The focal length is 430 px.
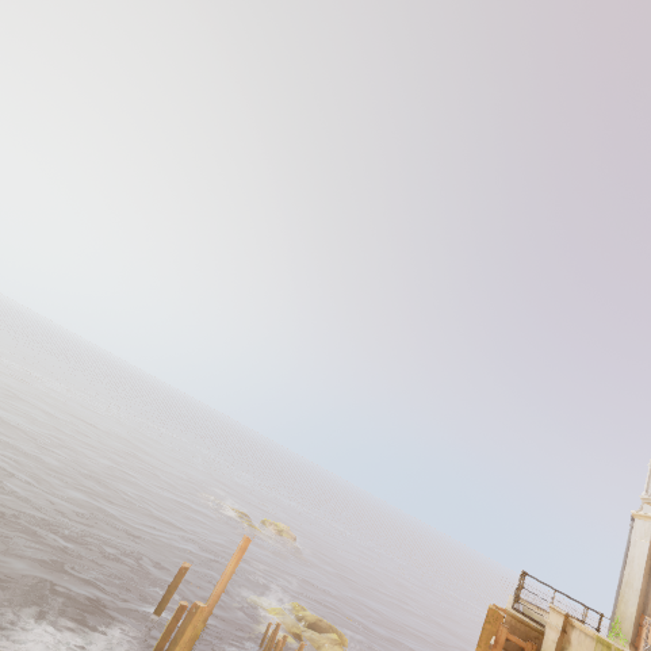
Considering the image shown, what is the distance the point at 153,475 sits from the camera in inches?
2139

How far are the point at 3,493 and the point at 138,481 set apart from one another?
804 inches

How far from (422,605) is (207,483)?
3490 cm

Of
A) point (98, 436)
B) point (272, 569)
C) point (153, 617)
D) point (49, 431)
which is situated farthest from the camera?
point (98, 436)

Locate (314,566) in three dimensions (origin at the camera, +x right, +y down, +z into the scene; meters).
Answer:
(-0.75, 26.89, 51.98)

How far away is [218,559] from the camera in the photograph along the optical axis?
122ft

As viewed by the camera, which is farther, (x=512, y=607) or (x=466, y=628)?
(x=466, y=628)

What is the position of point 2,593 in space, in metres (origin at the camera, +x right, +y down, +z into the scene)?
(-12.65, 10.47, 19.55)

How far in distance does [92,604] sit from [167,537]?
1430 cm

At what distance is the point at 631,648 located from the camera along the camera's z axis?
551 inches

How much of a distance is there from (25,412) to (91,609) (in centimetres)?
3784

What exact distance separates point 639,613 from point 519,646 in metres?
6.25

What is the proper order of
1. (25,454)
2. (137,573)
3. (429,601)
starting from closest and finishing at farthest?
1. (137,573)
2. (25,454)
3. (429,601)

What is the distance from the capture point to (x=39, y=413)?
181ft

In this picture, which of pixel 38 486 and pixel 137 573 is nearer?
pixel 137 573

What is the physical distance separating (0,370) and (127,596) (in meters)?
59.7

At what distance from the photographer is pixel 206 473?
77.1m

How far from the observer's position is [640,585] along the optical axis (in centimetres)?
1451

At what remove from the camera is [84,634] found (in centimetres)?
1966

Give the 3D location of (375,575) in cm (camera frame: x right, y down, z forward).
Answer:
(788, 3597, 6608)

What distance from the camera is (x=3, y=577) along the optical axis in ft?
67.7

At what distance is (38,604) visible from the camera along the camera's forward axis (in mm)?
20048

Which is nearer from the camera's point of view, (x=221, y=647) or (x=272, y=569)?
(x=221, y=647)
